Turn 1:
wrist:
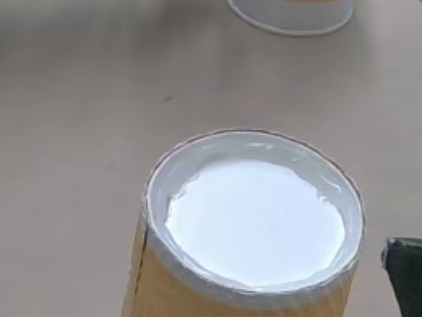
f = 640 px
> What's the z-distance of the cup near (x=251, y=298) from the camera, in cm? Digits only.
14.9
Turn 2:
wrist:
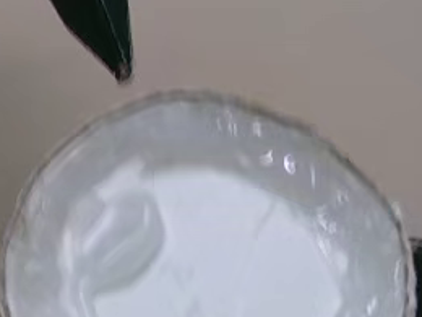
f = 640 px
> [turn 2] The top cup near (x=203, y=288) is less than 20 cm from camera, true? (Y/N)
Y
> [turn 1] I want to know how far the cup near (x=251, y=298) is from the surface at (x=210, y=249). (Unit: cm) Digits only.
1.6
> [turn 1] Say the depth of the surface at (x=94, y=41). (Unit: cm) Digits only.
33.2
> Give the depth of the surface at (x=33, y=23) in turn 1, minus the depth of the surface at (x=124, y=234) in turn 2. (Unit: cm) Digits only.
24.5
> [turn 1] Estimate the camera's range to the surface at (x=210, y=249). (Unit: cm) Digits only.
15.7
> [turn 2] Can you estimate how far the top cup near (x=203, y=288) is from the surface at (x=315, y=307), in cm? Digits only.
1.5
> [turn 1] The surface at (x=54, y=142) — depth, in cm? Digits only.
27.7
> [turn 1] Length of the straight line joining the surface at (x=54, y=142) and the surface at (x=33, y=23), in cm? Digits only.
8.9
